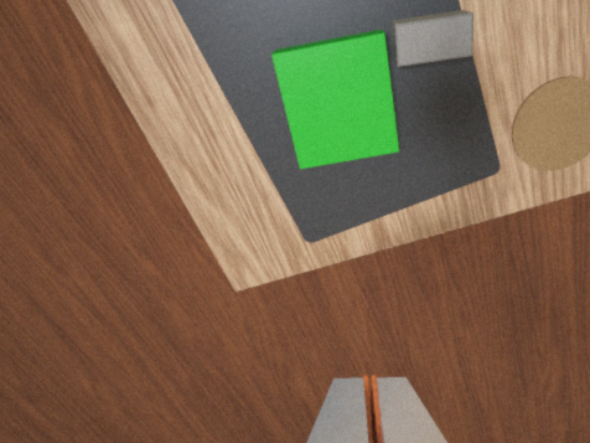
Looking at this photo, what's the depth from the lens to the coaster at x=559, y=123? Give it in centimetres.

That's 37.9 centimetres.

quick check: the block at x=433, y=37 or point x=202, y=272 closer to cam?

Closer: the block at x=433, y=37

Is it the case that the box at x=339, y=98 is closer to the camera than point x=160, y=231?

yes

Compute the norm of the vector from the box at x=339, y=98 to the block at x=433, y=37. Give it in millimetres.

88 millimetres

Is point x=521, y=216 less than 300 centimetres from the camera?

yes

